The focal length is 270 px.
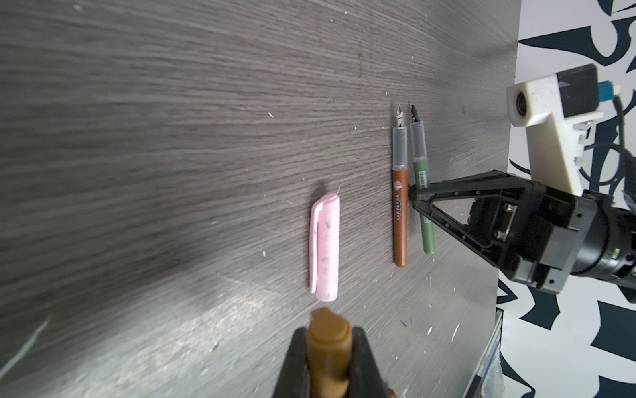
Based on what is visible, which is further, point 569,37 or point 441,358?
point 569,37

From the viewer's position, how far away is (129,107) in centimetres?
9.0

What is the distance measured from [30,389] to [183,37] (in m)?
0.113

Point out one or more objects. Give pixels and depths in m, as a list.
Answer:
- tan pen cap (326, 329): 0.072 m
- pink pen cap (325, 250): 0.152 m
- olive-green pen (420, 158): 0.221 m

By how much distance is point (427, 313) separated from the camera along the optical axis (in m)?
0.305

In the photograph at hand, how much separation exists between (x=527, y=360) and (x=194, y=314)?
0.843m

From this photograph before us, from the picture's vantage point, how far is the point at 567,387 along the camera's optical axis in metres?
0.603

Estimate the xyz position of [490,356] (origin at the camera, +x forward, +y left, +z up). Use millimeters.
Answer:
(597, -387, -328)

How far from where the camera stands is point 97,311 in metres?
0.091

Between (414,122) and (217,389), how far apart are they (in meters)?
0.210

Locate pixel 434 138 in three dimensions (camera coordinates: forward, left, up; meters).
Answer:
(0.266, -0.118, 0.057)

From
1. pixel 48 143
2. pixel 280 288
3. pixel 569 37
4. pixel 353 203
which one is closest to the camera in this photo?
pixel 48 143

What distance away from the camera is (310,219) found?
15.2 centimetres

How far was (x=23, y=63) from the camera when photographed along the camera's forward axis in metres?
0.073

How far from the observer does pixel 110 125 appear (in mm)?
87

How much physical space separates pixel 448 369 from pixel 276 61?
44.1 cm

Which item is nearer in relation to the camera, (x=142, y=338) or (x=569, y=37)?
(x=142, y=338)

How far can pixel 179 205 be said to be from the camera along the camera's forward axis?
0.344ft
